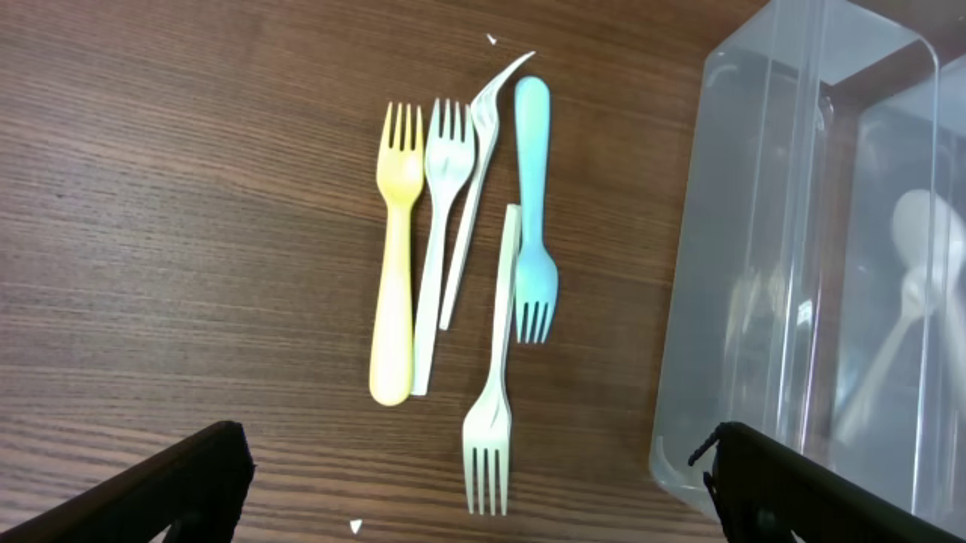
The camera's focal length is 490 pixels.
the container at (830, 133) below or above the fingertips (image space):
above
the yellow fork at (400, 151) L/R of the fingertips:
left
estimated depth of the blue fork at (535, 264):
10.9 in
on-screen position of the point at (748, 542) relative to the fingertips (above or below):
below
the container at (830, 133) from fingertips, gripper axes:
10.1 in to the right, then 0.3 in up, then 11.6 in forward
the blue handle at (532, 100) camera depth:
11.5 in
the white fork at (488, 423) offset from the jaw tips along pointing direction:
5.1 in
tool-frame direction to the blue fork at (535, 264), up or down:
down
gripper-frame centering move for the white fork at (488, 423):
0.1 in to the right, then 4.6 in down
